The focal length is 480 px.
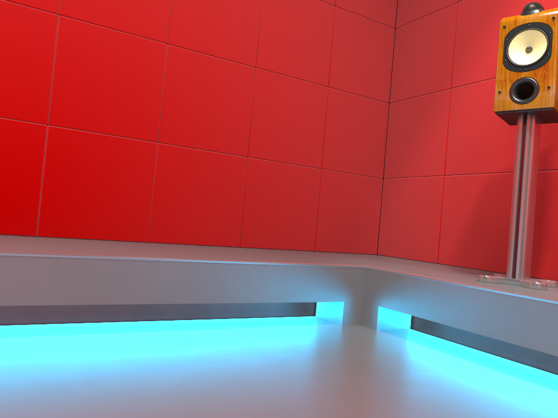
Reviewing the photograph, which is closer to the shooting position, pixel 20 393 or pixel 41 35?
pixel 20 393

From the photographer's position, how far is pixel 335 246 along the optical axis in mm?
2979

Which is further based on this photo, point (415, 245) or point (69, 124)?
point (415, 245)

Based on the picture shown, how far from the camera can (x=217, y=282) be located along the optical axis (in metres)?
1.72

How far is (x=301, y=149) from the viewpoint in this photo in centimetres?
284

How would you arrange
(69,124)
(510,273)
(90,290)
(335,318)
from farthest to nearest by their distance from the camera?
(69,124), (335,318), (510,273), (90,290)

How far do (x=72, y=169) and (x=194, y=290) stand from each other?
0.96 meters

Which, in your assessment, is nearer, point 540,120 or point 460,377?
point 460,377

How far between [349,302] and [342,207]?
1063 millimetres

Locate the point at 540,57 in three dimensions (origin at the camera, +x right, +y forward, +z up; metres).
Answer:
(0.94, 1.73, 0.54)

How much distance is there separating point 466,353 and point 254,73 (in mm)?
1779

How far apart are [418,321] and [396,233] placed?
3.39 ft

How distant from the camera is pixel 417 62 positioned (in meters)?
3.00

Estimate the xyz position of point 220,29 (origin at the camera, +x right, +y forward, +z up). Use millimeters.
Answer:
(-308, 2567, 954)

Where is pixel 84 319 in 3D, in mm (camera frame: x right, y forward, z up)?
(-678, 1682, -384)

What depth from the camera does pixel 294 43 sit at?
9.19 feet

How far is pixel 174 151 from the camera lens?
2.45m

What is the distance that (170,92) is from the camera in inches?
95.8

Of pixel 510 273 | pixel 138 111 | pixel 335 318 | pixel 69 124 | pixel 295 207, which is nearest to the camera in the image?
pixel 510 273

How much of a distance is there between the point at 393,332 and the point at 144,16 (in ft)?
6.14

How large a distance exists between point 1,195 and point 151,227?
661mm

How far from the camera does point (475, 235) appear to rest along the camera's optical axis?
8.29 ft

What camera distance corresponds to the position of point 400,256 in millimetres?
2971
